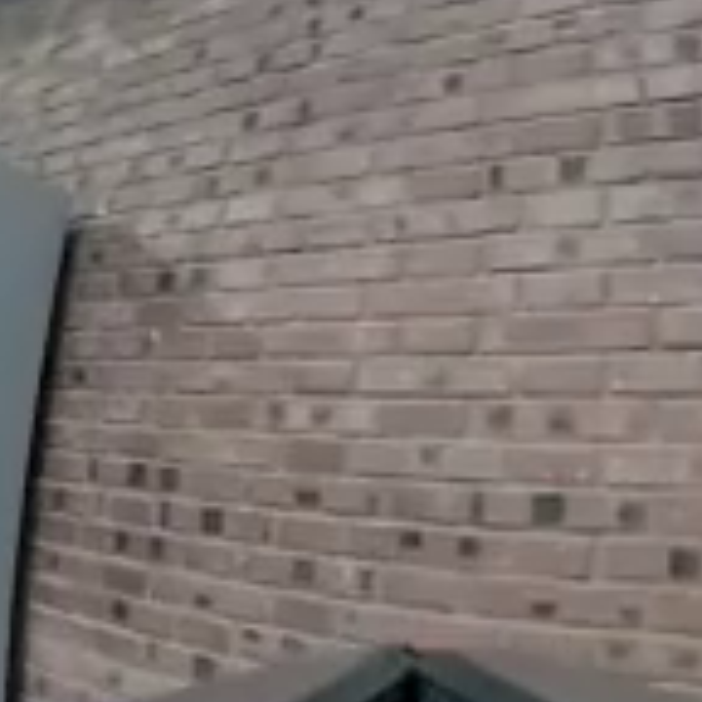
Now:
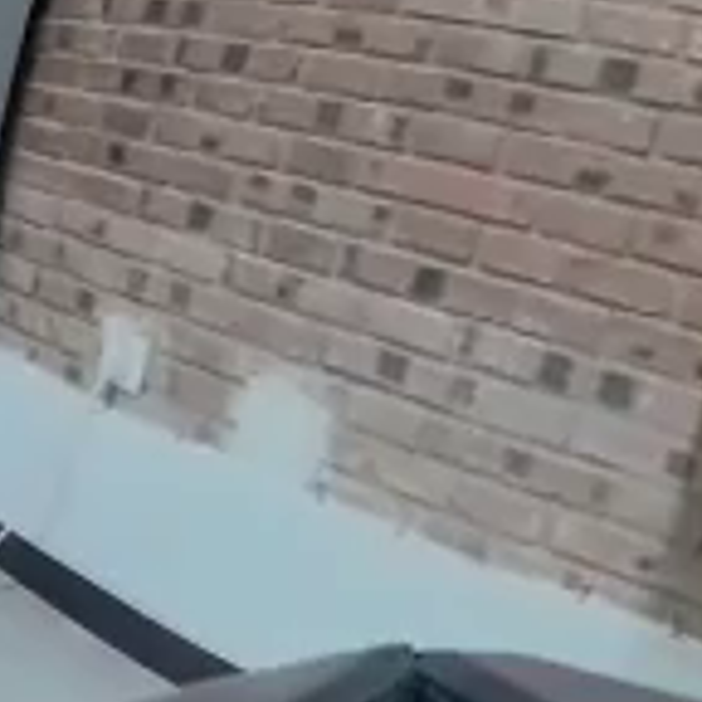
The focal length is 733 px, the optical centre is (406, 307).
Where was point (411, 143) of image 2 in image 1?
[379, 593]
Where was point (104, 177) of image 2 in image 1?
[113, 632]
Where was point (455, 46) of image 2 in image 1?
[401, 499]
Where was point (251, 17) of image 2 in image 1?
[220, 482]
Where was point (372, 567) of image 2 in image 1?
out of view
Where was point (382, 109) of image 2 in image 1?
[349, 563]
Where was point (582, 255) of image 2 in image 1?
hidden
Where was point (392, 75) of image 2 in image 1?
[351, 531]
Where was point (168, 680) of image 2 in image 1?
out of view
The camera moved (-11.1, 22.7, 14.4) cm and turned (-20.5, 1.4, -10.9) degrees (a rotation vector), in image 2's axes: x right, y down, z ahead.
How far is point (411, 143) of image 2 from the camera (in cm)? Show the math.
In image 1: (379, 593)
Lens distortion: too large to triangulate
Depth ≈ 92.7 cm
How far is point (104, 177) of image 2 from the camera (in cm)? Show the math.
In image 1: (113, 632)
Lens distortion: too large to triangulate
Depth ≈ 111.6 cm
